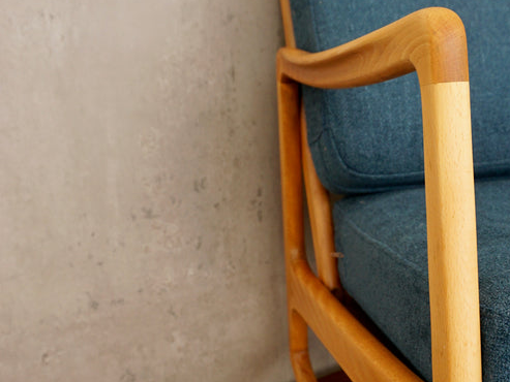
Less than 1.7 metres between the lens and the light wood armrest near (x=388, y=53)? yes
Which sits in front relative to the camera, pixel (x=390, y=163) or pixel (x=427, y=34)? pixel (x=427, y=34)
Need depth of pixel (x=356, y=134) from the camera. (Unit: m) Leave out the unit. 1.73
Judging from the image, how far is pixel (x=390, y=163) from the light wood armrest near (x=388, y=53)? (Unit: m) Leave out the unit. 0.55
